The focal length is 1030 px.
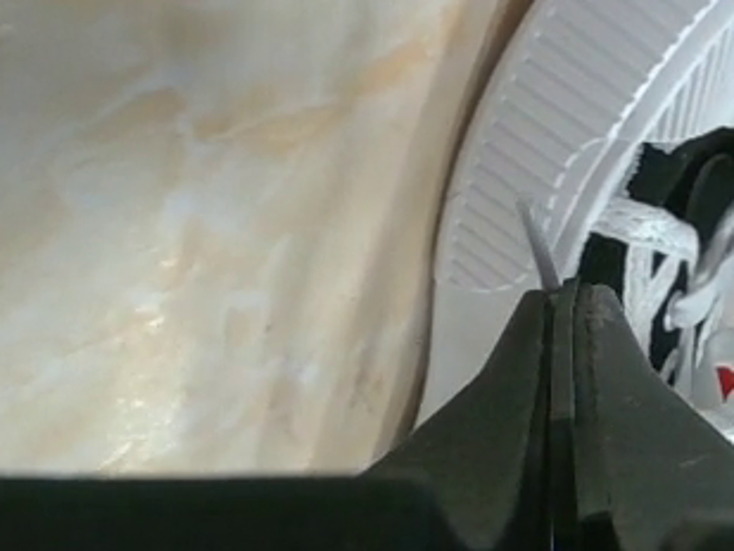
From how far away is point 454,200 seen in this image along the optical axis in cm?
20.4

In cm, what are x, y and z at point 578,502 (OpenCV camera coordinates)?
(1.6, 1.7, 7.5)

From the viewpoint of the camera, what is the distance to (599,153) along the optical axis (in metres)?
0.181

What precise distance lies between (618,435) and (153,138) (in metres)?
0.086

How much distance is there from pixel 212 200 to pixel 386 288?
63mm

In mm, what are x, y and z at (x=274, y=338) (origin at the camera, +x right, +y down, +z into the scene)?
(-16, 11, 201)

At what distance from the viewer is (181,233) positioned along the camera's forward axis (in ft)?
0.543

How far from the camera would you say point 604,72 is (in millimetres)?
178

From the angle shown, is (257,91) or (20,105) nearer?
(20,105)

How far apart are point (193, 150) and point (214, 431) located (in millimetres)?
67

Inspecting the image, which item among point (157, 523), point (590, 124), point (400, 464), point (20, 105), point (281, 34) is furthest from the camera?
point (590, 124)

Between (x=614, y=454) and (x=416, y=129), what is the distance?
0.389ft

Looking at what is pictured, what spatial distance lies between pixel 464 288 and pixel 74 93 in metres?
0.099

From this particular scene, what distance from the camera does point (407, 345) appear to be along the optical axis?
241 mm

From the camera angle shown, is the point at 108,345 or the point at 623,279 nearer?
the point at 108,345

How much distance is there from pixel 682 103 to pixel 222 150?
0.266 ft

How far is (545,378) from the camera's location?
10.5 cm

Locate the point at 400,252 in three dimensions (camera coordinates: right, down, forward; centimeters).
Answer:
(0.8, -0.5, 21.7)

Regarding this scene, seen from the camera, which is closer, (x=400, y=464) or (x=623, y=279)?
(x=400, y=464)

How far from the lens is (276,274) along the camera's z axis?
0.189 m

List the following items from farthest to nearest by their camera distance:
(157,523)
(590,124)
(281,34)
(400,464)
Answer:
(590,124) → (281,34) → (400,464) → (157,523)

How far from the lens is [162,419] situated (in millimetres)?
190

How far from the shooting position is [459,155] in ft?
0.660
